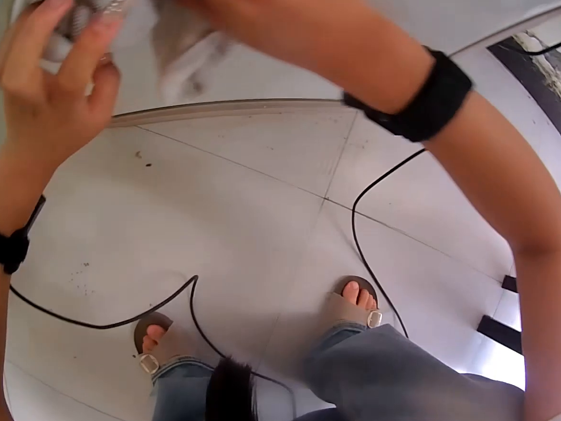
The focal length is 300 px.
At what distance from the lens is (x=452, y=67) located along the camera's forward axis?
135 millimetres

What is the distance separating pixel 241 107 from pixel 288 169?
0.442ft

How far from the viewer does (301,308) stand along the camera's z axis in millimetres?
504

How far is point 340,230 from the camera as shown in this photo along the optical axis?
1.705 ft

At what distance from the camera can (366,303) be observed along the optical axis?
0.49 metres

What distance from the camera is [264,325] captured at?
19.56 inches

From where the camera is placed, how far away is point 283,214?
20.13 inches

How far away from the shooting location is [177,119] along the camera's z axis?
0.46 metres

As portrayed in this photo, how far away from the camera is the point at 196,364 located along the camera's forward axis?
0.41 meters

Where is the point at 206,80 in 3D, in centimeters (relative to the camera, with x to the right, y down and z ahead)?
(-5.6, -9.8, 20.1)

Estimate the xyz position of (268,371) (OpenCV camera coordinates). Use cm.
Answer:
(-2.5, 30.1, 49.6)

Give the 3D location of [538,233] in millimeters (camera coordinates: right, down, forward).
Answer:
(169, 10, 138)

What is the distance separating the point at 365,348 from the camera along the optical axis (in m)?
0.33
